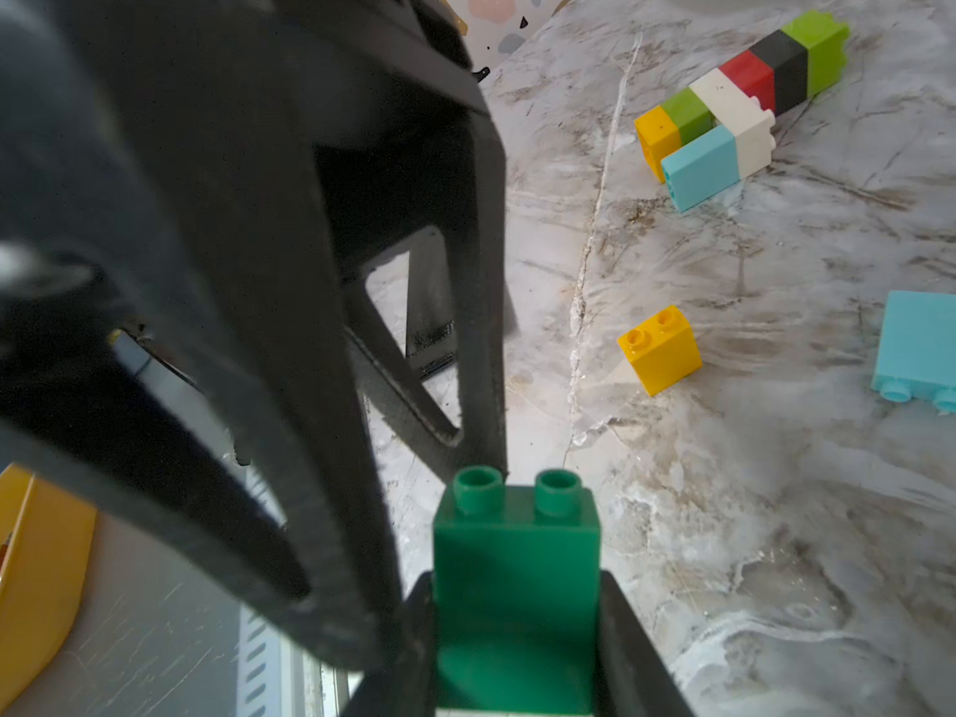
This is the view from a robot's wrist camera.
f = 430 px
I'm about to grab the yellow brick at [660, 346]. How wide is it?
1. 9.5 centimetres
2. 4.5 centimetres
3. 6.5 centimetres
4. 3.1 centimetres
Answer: 4. 3.1 centimetres
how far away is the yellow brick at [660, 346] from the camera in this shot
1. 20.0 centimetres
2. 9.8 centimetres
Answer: 1. 20.0 centimetres
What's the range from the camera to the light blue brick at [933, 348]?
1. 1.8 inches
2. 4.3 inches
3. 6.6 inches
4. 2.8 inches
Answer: 3. 6.6 inches
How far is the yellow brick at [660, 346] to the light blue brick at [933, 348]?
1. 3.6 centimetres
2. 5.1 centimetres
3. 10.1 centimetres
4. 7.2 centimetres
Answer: 3. 10.1 centimetres
